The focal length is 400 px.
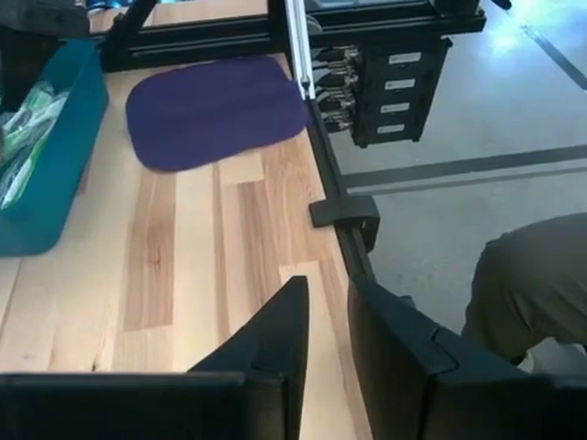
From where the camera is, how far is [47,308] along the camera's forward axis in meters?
0.32

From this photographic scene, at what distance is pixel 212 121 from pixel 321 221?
0.621 feet

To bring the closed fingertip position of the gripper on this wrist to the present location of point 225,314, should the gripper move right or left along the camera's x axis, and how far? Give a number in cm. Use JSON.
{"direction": "left", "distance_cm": 6.4}

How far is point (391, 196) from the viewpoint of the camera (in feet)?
4.99

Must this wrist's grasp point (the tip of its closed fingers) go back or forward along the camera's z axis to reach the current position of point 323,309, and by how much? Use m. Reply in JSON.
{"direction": "forward", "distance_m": 0.196}

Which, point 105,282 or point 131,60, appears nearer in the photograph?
point 105,282

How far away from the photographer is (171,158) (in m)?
0.41

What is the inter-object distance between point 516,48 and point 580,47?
1.159 ft

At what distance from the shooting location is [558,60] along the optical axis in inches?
82.12

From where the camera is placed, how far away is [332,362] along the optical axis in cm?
28.0

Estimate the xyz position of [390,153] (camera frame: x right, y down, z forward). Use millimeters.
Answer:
(411, -281, 1671)

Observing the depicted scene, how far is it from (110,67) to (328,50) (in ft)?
0.97

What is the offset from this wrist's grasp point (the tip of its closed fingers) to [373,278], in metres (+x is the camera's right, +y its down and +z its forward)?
(0.053, 0.027, 0.208)

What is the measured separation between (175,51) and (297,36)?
0.547 ft

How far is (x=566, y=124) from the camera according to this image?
175.6cm

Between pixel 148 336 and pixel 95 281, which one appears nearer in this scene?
pixel 148 336

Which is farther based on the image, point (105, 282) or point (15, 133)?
point (15, 133)

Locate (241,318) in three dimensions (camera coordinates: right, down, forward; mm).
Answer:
(-40, 76, 304)

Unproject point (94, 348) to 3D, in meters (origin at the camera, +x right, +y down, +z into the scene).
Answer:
(-0.148, 0.096, 0.293)

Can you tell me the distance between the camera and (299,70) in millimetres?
473

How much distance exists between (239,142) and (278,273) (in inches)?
6.59

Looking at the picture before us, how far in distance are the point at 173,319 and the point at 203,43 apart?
38.4 centimetres

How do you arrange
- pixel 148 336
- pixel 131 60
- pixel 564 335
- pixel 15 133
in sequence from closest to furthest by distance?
1. pixel 148 336
2. pixel 15 133
3. pixel 131 60
4. pixel 564 335

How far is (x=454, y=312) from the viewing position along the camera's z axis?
3.969 ft

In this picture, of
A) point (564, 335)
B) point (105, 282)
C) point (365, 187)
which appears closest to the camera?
point (105, 282)

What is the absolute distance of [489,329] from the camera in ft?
2.27

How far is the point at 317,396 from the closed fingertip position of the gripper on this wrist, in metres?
0.19
